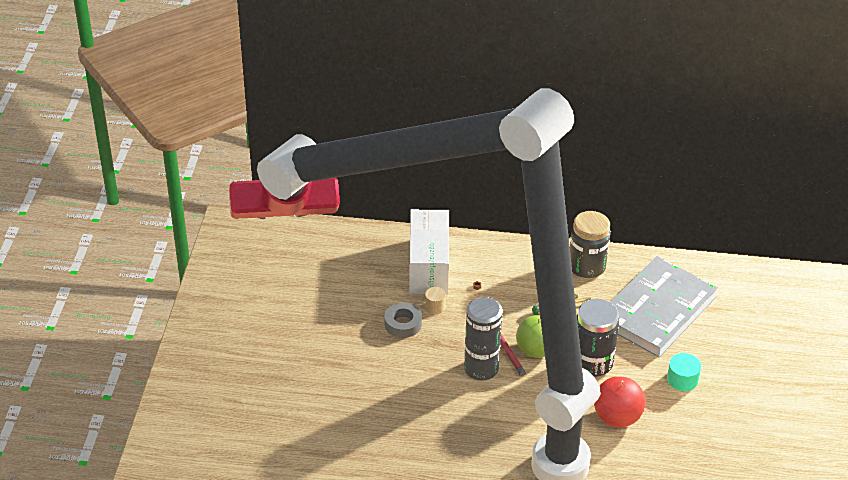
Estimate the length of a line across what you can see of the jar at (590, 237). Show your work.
Physical size ~ 10.8 cm
Edges: (590, 211), (590, 277)
Size in the image = 277 - 211 = 66 px
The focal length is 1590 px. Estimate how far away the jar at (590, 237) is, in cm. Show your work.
Distance = focal length * physical size / size in the image = 1590 * 10.8 / 66 = 260.2 cm
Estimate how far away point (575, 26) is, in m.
2.760
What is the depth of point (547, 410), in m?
2.172
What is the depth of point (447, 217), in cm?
257.4
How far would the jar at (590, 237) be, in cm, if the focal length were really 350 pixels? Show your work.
Distance = focal length * physical size / size in the image = 350 * 10.8 / 66 = 57.3 cm
